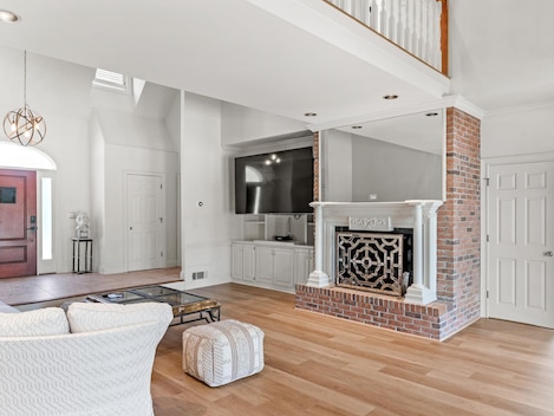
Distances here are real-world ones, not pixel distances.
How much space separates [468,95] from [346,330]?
2.86m

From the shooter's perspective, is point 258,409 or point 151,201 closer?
point 258,409

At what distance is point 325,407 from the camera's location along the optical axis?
2812 millimetres

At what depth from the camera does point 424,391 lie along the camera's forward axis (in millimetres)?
3108

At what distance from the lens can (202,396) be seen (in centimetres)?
294

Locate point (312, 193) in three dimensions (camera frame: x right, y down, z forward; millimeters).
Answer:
(506, -210, 6200)

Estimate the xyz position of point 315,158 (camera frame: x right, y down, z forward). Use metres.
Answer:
(0.53, -0.67, 5.88)

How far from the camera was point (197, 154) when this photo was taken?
7.09 meters

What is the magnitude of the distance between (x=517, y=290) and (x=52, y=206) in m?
7.56

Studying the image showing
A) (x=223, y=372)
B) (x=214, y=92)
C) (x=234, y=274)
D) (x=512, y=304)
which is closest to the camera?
(x=223, y=372)

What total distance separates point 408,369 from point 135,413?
2.23 m

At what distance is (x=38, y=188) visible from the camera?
762 centimetres

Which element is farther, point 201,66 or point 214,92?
point 214,92

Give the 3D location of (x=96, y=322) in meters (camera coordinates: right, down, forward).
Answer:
(-1.01, 0.64, 2.29)

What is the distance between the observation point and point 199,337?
3.23 m

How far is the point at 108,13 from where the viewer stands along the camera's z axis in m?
2.59

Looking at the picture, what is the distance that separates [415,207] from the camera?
15.5 ft

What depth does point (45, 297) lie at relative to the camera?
5.53 metres

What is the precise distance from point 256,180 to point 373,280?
2.74m

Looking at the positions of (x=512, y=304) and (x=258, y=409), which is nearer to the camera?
(x=258, y=409)

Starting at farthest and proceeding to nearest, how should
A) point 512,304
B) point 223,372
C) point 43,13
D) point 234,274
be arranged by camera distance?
point 234,274 > point 512,304 > point 223,372 > point 43,13

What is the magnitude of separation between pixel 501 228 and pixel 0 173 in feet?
25.9

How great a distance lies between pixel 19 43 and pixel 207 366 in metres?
2.73
